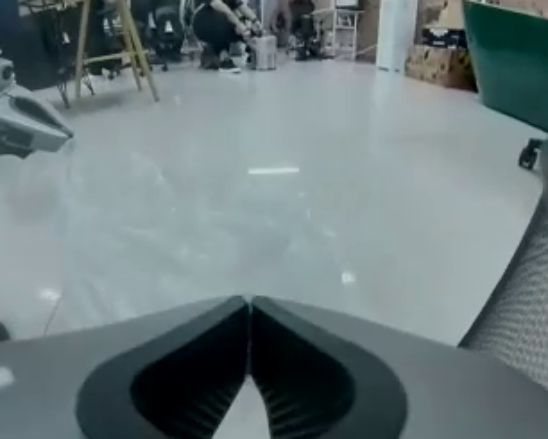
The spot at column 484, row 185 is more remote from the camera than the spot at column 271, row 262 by 18 cm.
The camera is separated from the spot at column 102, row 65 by 233 cm.
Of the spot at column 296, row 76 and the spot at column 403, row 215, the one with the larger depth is the spot at column 296, row 76.
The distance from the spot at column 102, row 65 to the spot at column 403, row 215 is 326 cm.
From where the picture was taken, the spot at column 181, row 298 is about 35 cm away.
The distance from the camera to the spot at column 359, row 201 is 54 cm.
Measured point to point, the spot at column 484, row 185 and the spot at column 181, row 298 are 72 cm apart.
